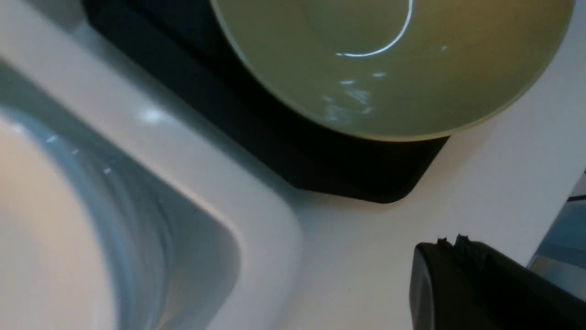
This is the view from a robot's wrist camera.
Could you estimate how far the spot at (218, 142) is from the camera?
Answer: about 0.301 meters
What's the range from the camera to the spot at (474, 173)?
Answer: about 0.323 meters
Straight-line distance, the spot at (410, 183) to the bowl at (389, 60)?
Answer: about 0.092 meters
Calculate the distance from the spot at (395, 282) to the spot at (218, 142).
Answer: about 0.167 meters
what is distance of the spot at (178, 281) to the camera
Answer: about 0.288 meters
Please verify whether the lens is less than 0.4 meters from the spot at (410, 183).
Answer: yes
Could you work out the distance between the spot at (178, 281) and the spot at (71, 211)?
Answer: about 0.161 meters
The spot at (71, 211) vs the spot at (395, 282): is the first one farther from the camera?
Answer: no
